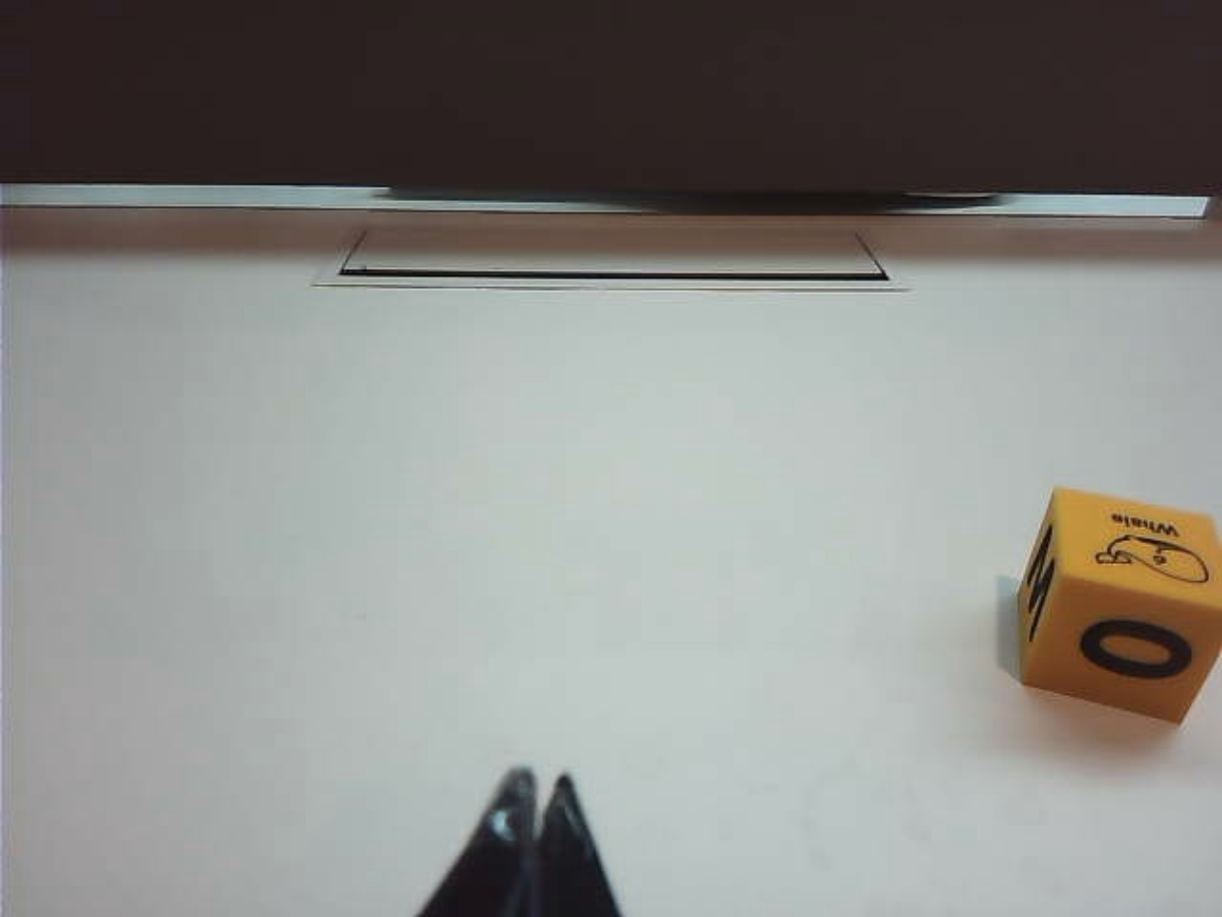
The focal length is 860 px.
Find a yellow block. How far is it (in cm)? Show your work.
Pixel: (1121, 577)
Opposite edges: (1098, 702), (1148, 506)
Span in pixels = √((1148 - 1098)² + (702 - 506)²) = 202 px
Actual span ≈ 6.8 cm
Distance = focal length · actual span / span in pixels = 860 · 6.8 / 202 = 29.0 cm
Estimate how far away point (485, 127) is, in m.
0.658
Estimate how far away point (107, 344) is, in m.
0.502
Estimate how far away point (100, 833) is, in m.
0.246
